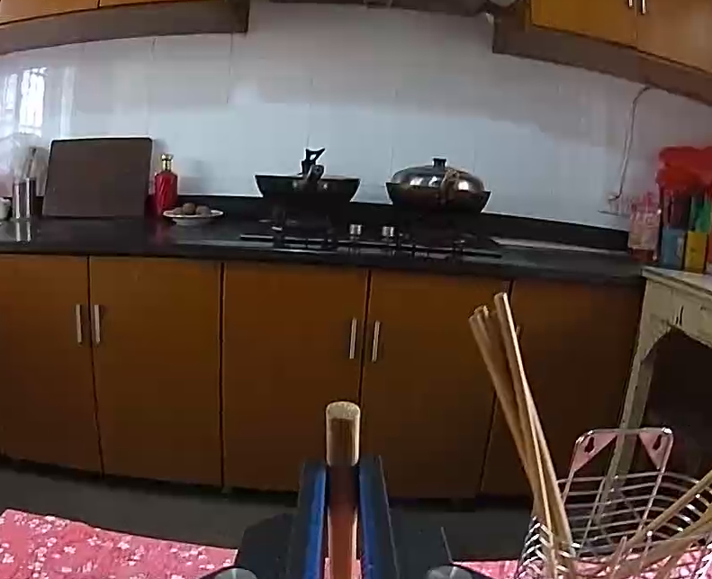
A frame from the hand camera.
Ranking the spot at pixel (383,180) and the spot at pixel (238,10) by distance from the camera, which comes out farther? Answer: The spot at pixel (383,180)
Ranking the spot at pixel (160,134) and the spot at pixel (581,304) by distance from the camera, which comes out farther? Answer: The spot at pixel (160,134)
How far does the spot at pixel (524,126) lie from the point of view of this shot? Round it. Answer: 6 ft
